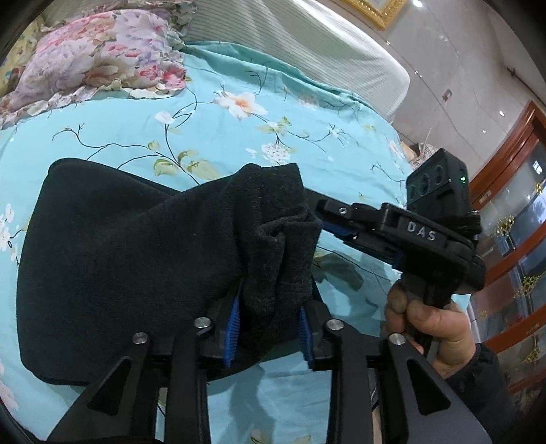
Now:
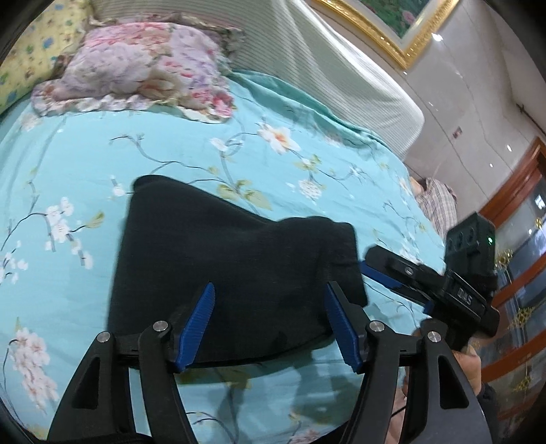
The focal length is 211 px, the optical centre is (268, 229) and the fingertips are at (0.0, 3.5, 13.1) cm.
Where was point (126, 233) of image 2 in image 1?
[30, 227]
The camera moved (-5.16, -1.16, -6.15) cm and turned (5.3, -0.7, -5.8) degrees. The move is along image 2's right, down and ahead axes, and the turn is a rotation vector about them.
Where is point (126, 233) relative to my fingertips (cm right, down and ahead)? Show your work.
In image 1: (30, 227)
Lens distortion: too large to triangulate
Estimated depth ≈ 13.2 cm
Right of the camera ≈ -10.6 cm
Down from the camera ≈ 0.3 cm
From the fingertips = (right, down, depth) - fingertips = (-10.6, 0.3, 13.2) - (0.0, 3.5, 13.1) = (-10.6, -3.2, 0.1) cm
Between the fingers? no
